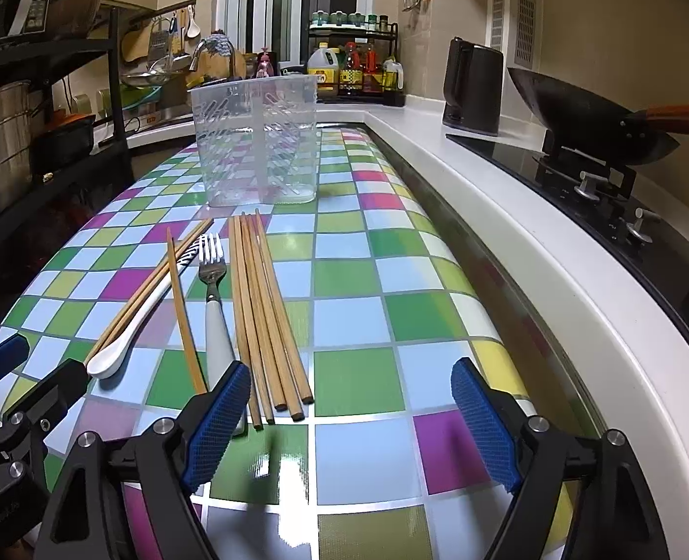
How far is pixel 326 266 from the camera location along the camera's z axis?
0.25 metres

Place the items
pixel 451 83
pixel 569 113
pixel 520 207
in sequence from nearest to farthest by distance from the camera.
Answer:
pixel 520 207, pixel 569 113, pixel 451 83

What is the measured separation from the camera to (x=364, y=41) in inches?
41.60

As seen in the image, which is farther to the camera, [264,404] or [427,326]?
[427,326]

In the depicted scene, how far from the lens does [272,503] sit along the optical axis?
0.11m

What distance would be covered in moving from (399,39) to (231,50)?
73.2cm

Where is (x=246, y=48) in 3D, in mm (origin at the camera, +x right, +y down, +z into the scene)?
(-504, -1183, 1146)

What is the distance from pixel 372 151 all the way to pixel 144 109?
1200mm

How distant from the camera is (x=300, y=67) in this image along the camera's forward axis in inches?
46.51

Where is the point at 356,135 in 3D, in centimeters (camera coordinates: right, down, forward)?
(2.9, -36.2, 69.4)

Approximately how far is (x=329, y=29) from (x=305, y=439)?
1422 millimetres

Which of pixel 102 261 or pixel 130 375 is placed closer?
pixel 130 375

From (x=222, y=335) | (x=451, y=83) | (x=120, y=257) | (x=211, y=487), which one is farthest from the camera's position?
(x=451, y=83)

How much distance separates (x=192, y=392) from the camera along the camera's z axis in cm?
15.0

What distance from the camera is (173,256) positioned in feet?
0.80

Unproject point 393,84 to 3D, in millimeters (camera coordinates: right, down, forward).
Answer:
(195, -802, 1039)

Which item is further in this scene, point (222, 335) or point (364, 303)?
point (364, 303)

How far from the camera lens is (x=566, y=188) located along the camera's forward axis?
31.2 centimetres

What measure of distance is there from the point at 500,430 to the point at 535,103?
0.52 metres

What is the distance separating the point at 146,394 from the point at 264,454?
85 mm

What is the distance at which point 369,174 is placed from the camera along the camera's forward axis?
1.426 ft

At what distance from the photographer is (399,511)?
0.10 meters
